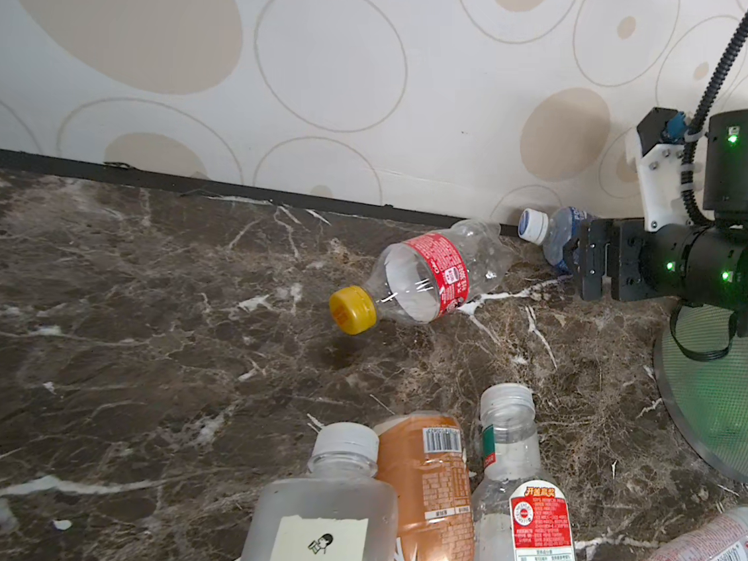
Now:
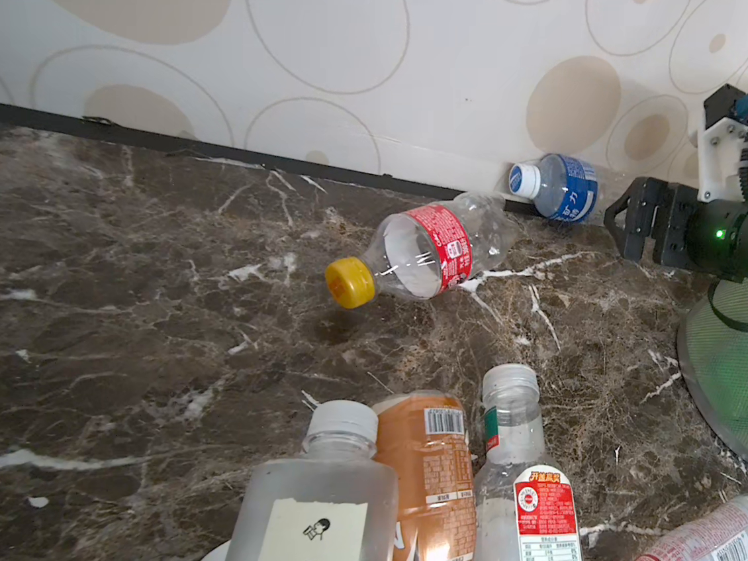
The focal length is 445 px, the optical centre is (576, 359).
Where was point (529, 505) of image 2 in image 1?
[524, 519]
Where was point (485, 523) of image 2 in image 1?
[483, 538]
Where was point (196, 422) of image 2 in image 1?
[208, 446]
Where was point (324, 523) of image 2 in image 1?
[327, 538]
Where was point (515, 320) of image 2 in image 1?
[512, 340]
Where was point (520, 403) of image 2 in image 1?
[517, 420]
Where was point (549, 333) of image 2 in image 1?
[546, 352]
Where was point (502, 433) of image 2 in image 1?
[499, 450]
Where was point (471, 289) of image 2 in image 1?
[469, 311]
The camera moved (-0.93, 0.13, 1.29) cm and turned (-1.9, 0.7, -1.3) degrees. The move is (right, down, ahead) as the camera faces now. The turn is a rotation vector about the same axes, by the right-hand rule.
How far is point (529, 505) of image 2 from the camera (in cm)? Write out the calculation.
Same point in image 1: (524, 519)
Lens distortion: small, but non-square pixels can throw off triangulation
Depth by eye ≈ 26.0 cm
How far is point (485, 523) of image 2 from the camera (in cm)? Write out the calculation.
Same point in image 1: (483, 538)
Lens distortion: small, but non-square pixels can throw off triangulation
Depth by eye ≈ 25.9 cm
